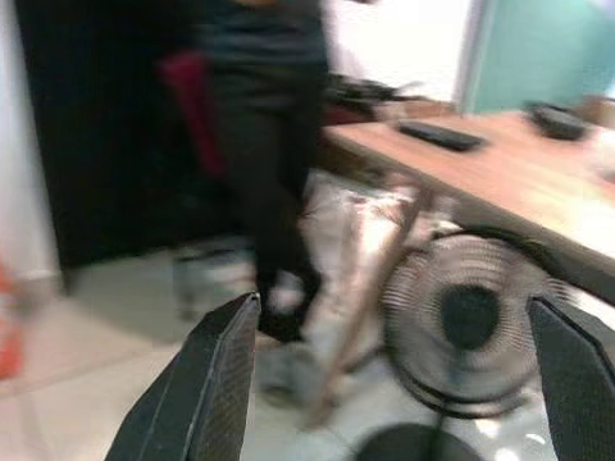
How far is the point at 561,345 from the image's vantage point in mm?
90

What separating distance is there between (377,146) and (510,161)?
212 millimetres

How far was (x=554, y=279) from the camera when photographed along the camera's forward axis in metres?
0.81

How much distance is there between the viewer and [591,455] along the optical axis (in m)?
0.08

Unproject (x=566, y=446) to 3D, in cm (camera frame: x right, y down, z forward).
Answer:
(4.5, 3.8, 8.6)

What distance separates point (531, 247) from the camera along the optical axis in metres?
0.82

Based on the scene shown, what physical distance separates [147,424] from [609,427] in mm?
67

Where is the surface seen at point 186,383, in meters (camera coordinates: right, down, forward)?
(-0.018, 0.023, 0.078)

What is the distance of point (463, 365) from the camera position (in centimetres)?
84.1

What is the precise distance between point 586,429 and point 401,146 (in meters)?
0.80

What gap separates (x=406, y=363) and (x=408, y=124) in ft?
1.38

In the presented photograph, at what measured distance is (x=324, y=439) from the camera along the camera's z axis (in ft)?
3.72

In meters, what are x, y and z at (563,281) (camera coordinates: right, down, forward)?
(0.407, 0.080, 0.798)

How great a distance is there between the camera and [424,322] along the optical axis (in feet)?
2.82

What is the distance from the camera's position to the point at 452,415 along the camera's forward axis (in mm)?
842

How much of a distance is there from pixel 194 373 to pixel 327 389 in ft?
3.37

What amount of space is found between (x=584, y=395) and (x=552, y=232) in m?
0.56

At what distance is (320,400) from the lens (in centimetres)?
108.2
